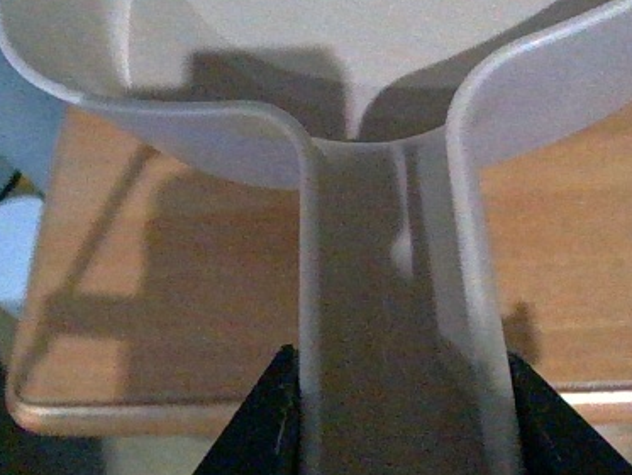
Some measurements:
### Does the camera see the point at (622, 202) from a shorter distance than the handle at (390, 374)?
No.

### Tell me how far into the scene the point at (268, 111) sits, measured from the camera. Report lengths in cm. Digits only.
11

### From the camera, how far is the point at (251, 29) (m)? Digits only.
0.21

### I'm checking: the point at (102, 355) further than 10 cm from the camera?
Yes.

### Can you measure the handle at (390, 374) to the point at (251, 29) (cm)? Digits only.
14

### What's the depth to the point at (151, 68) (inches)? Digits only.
8

